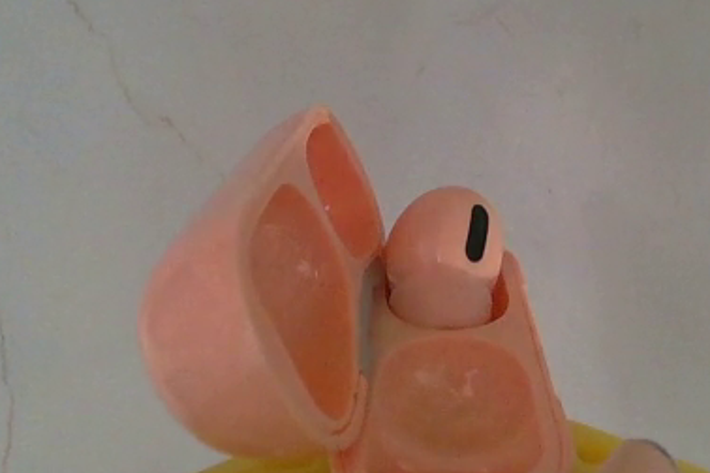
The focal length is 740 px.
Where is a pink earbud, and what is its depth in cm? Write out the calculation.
Location: (444, 254)
Edges: (385, 258), (502, 258)
Size in the image = 502 - 385 = 117 px
Physical size ≈ 1.4 cm
Distance from the camera = focal length * physical size / size in the image = 740 * 1.4 / 117 = 8.9 cm
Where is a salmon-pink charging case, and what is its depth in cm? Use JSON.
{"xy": [447, 442], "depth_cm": 7.1}
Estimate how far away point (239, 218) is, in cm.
6.5
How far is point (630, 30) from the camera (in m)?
0.205
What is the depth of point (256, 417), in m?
0.060
